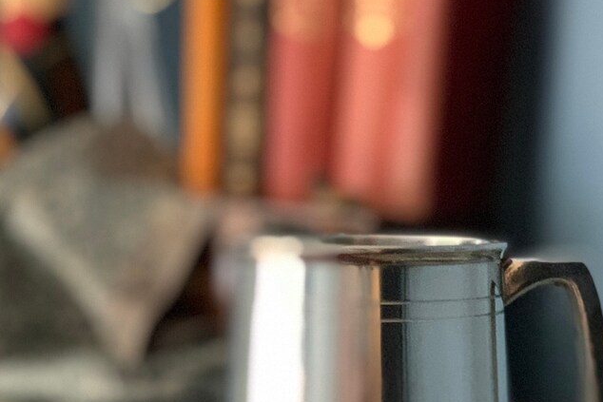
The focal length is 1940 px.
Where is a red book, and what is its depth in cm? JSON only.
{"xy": [422, 76], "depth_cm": 97.9}
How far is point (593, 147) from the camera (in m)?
0.955
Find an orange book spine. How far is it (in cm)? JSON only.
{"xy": [204, 42], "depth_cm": 111.6}
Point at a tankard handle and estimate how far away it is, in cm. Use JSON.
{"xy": [595, 383], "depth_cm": 59.7}
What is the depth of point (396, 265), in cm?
56.4
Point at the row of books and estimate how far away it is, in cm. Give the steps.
Position in the image: (344, 64)
Edge pixels: (184, 15), (498, 108)
Size in the image = √((498 - 184)² + (108 - 15)²) = 327 px
True size ≈ 17.8 cm
Depth = focal length · true size / size in the image = 1940 · 17.8 / 327 = 105.6 cm
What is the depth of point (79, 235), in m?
1.077
